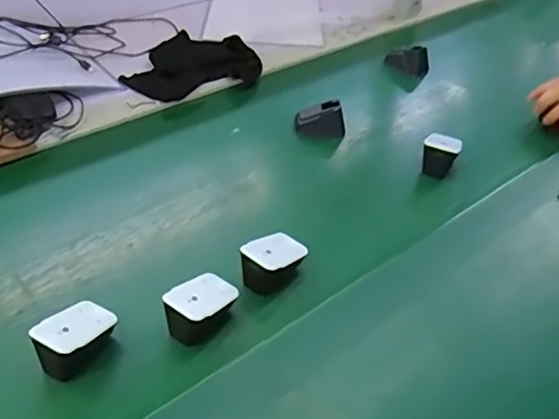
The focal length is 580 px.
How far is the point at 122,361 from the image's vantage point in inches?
20.03

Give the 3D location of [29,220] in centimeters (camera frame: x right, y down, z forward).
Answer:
(-26.9, 1.2, 61.7)

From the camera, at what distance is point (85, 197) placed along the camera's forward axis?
0.662 meters

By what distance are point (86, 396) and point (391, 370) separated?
27.3 centimetres

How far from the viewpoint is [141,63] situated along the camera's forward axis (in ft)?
2.950

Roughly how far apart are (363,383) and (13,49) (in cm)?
66.4

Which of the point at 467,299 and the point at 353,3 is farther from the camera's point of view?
the point at 353,3

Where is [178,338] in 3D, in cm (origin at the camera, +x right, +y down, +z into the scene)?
(-9.1, 11.7, 52.1)

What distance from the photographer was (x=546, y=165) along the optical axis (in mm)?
775

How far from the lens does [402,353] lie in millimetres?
555

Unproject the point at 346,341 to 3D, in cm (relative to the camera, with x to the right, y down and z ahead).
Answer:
(6.3, 12.4, 54.8)

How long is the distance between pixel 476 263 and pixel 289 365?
0.253m

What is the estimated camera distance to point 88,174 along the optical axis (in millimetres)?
684

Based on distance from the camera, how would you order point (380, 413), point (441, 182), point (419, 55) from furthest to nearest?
1. point (419, 55)
2. point (441, 182)
3. point (380, 413)

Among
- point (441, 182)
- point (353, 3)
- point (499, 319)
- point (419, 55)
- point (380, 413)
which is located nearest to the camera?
point (380, 413)

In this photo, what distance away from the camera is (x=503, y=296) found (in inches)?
24.23

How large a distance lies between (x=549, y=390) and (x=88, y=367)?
1.360ft

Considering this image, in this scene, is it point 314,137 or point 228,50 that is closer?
point 314,137

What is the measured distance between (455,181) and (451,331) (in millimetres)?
234

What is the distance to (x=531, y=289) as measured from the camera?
0.624m

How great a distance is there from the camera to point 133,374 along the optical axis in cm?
49.8

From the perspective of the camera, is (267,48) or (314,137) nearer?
(314,137)

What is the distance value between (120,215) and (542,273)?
478 mm
